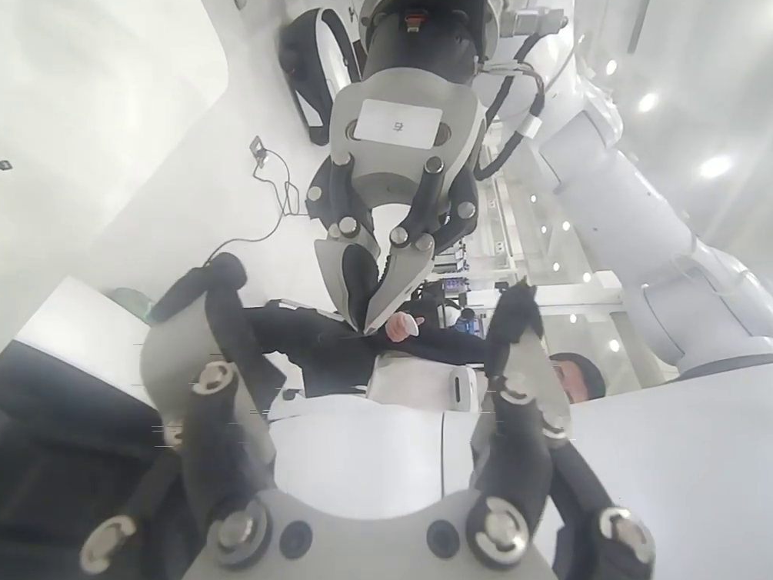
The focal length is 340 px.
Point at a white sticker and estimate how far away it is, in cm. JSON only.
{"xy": [395, 124], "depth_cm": 16.0}
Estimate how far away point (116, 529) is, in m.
0.064
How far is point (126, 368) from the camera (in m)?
0.615
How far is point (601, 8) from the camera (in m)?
4.534
